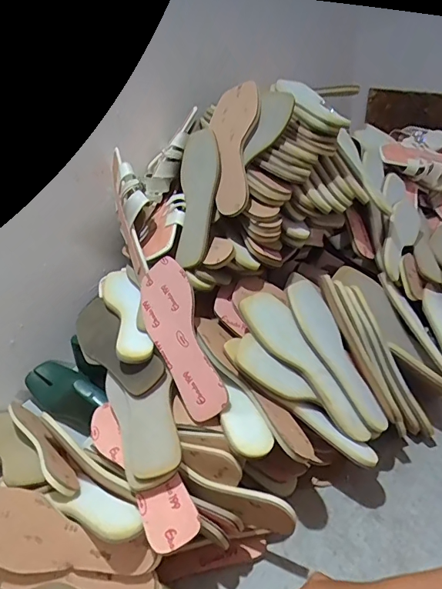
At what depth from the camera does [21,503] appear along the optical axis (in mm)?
517

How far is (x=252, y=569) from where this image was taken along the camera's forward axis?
20.40 inches

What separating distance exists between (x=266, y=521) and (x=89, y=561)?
20.7 centimetres

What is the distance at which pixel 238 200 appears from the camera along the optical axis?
0.622 metres

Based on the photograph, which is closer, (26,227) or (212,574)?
(212,574)

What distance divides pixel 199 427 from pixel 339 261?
1.334 feet

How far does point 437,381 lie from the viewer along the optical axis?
59.4 cm

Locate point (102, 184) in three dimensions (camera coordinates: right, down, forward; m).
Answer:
(-0.202, -0.187, 0.728)

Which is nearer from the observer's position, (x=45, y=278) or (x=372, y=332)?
(x=372, y=332)

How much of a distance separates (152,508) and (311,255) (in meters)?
0.512

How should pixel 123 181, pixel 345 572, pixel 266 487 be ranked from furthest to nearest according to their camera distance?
pixel 123 181 → pixel 266 487 → pixel 345 572

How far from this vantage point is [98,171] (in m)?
0.711

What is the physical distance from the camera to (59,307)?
0.741 meters

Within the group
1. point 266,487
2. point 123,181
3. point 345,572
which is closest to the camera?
point 345,572

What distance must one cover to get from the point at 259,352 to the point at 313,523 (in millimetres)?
231

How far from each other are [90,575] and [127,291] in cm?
38.9

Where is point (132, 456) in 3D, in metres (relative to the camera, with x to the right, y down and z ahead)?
(-0.102, 0.188, 0.496)

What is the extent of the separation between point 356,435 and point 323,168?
0.400m

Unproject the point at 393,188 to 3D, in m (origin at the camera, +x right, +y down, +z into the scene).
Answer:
(0.331, -0.203, 0.822)

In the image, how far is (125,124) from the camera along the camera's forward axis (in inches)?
27.67

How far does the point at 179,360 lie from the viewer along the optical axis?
1.855 feet

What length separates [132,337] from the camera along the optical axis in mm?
596

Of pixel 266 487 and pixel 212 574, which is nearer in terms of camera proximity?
pixel 212 574
